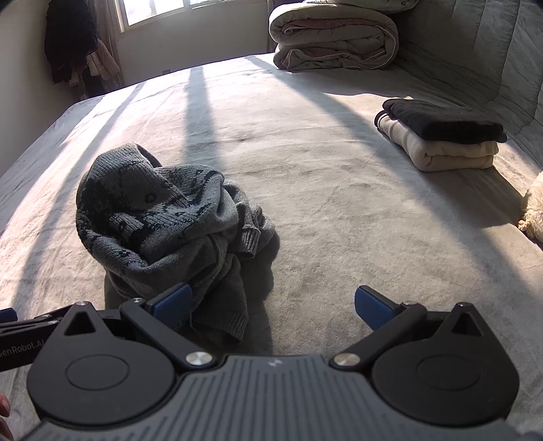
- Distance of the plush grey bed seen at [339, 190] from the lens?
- about 0.317 meters
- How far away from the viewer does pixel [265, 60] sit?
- about 1.027 meters
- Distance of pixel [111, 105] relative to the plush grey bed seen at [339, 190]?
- about 1.144 meters
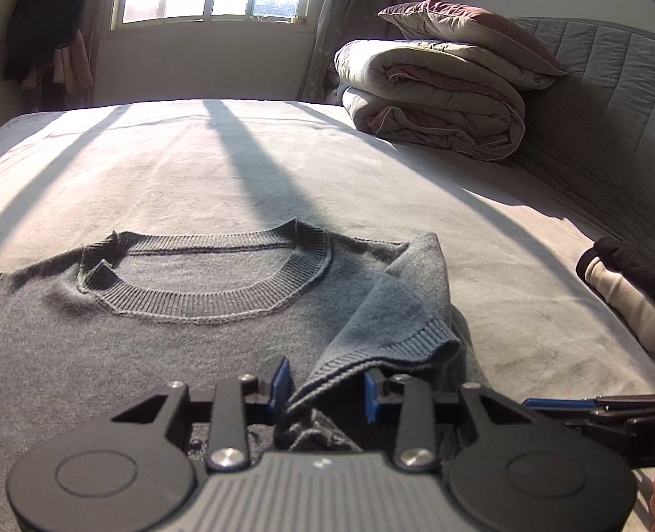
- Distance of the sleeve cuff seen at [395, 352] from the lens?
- about 0.140 meters
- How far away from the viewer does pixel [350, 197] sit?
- about 0.373 meters
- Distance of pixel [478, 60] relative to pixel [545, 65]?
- about 0.253 meters
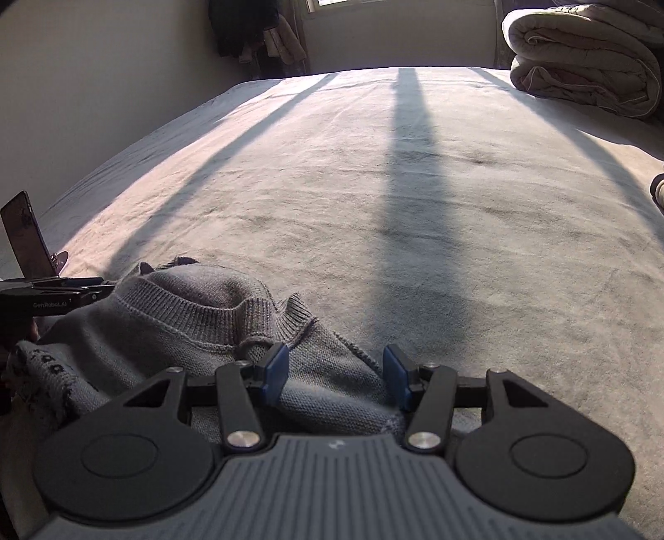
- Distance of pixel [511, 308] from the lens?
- about 0.173 meters
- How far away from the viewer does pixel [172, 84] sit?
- about 1.617 meters
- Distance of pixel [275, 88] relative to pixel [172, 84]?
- about 1.087 meters
